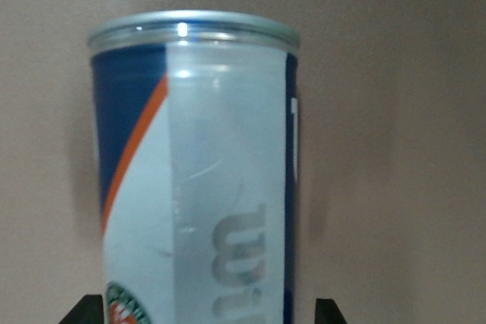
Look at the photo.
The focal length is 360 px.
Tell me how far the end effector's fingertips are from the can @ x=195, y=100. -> 4.2 in
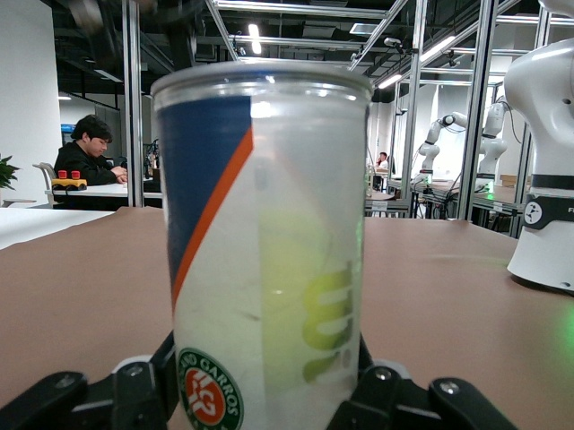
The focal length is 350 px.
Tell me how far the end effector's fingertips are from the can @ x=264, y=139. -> 4.4 in
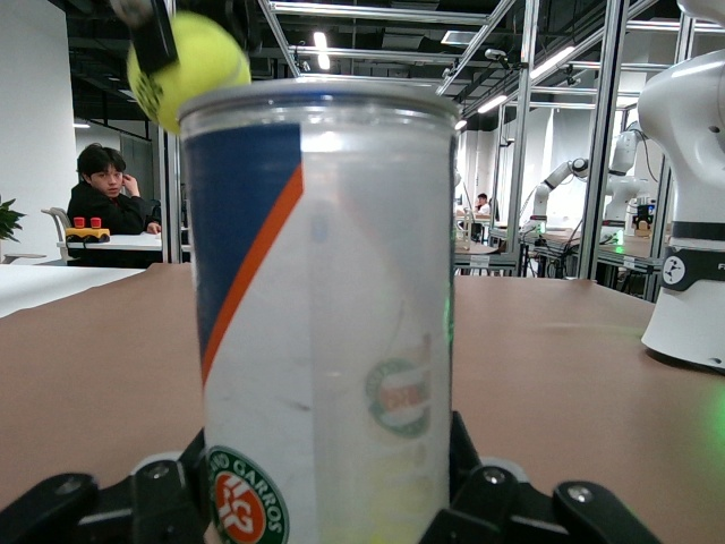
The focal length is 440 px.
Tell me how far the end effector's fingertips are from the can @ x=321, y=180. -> 4.4 in
